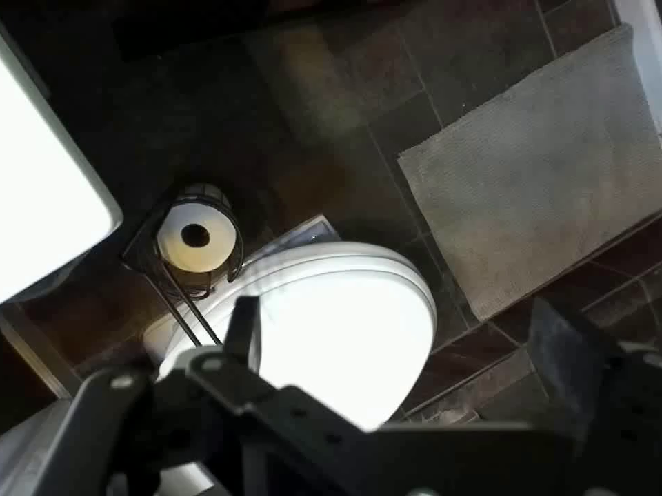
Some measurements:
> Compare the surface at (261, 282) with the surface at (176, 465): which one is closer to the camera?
The surface at (176, 465).
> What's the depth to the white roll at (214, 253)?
Around 0.859 m.
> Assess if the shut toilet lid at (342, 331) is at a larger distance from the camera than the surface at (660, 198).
No.
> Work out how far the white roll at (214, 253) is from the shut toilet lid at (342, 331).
Around 0.257 m.
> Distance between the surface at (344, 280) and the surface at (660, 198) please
Around 0.985 m.
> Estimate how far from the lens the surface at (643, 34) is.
Around 1.177 m.
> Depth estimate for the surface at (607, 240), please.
Around 1.324 m.
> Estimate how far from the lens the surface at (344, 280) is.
Around 0.790 m.
